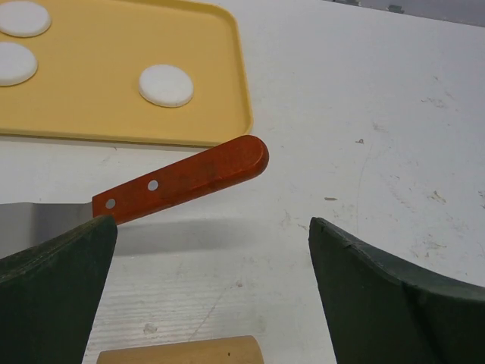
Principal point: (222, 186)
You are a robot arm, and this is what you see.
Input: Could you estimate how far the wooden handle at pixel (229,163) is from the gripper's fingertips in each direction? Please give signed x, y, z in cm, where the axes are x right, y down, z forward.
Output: (0.9, -3.0, 3.9)
